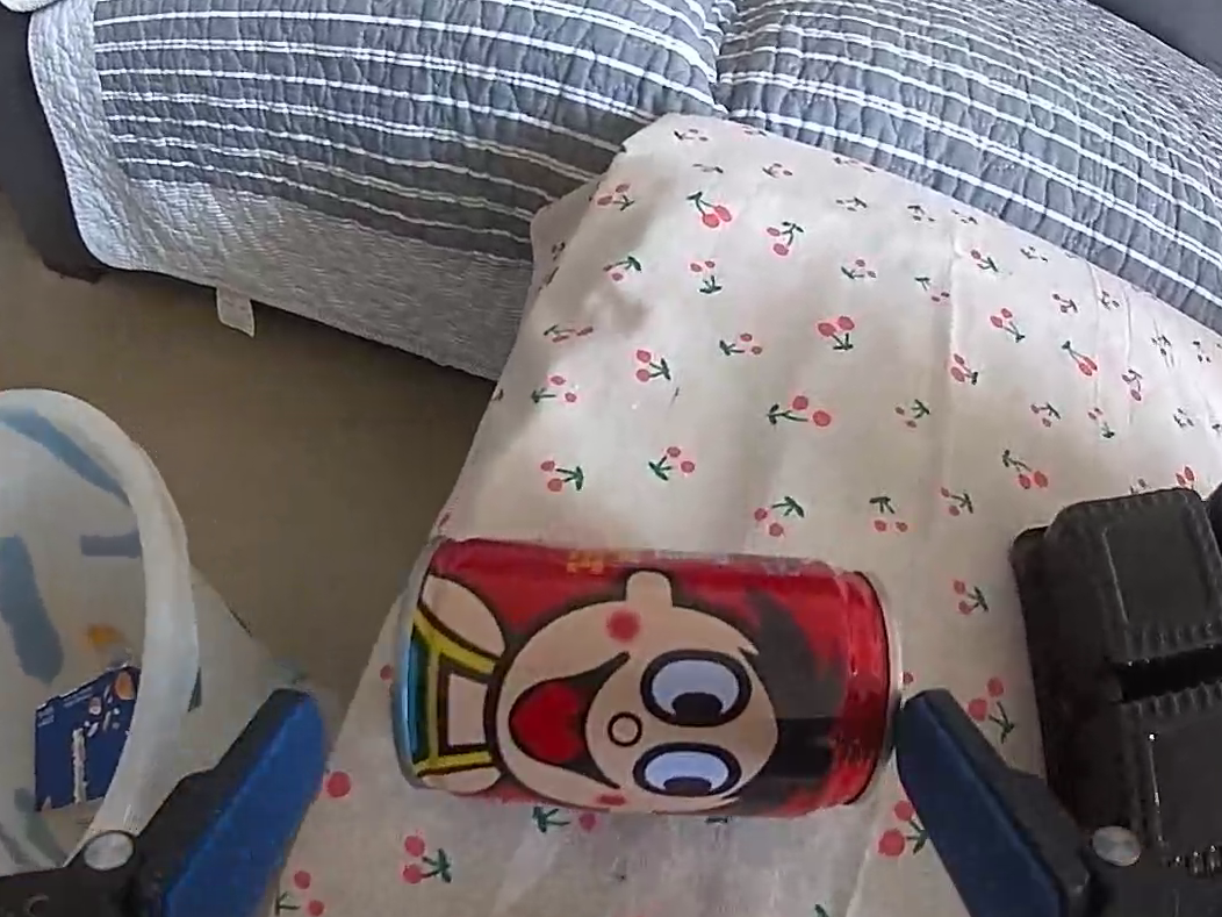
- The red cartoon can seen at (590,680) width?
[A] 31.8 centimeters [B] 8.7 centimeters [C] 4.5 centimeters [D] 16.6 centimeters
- [C] 4.5 centimeters
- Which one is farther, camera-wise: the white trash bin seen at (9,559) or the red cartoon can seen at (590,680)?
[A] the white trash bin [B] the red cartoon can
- [A] the white trash bin
